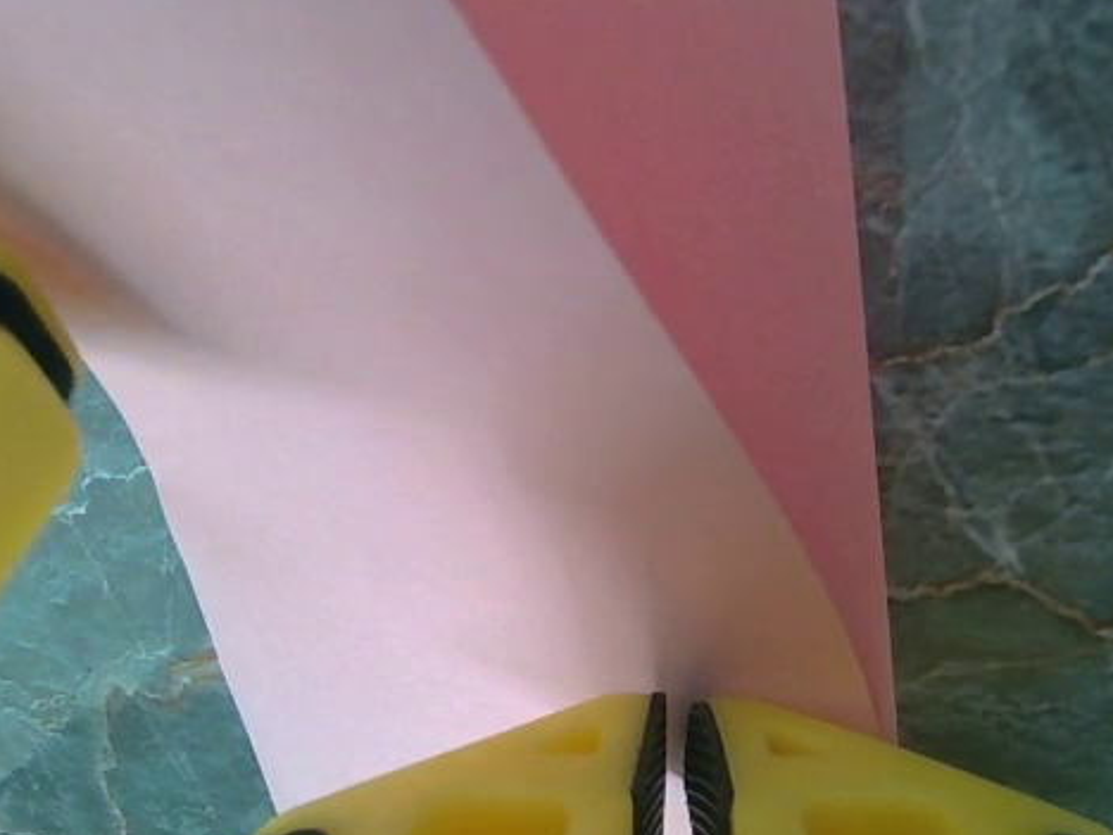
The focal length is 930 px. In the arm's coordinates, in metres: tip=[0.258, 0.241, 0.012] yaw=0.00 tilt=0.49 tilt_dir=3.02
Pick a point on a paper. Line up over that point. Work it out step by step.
Paper: at (469, 507)
Where the gripper would land: (691, 732)
Gap right in the image ≈ -0.024 m
Gap up in the image ≈ 0.020 m
Image right, in the arm's axes = (cos(yaw), sin(yaw)) = (cos(0.00), sin(0.00)) = (1.000, 0.000)
Image up, in the arm's axes = (-sin(yaw), cos(yaw)) = (0.000, 1.000)
Move = gap right × image right + gap up × image up = -0.024 × (1.000, 0.000) + 0.020 × (0.000, 1.000) = (-0.024, 0.020) m
New position = tip + move = (0.258, 0.241) + (-0.024, 0.020) = (0.234, 0.261) m
Distance to move = √((-0.024)² + 0.020²) = 0.031 m
Lined up before moving (within 0.02 m)? 0.031 ≥ 0.02, so no
